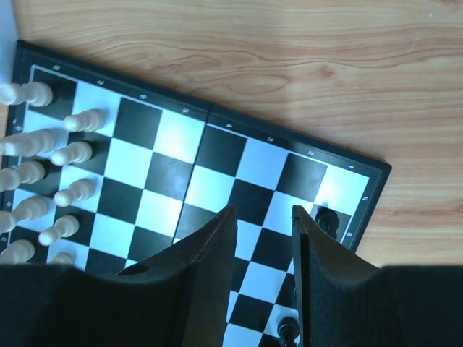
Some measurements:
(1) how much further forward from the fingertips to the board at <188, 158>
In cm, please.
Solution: Approximately 7.7 cm
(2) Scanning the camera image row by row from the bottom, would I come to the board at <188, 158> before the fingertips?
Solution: No
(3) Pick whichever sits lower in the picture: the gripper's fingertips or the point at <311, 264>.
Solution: The point at <311, 264>
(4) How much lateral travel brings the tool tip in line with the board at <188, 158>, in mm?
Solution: Left 60 mm
